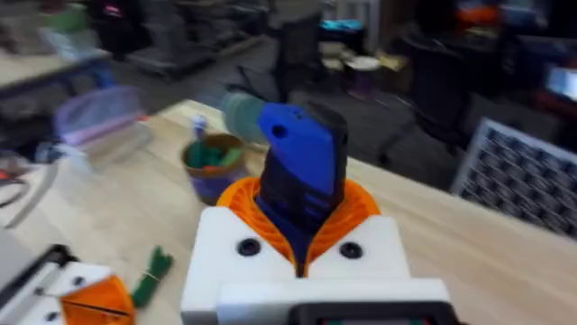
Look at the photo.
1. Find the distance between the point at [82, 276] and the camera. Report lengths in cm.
around 36.2 cm
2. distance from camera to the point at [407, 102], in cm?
around 295.2 cm
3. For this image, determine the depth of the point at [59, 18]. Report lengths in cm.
around 142.2 cm
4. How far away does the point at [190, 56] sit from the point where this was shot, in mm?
around 3127 mm
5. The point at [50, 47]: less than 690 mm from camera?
no
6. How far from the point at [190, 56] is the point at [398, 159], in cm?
around 213.3 cm
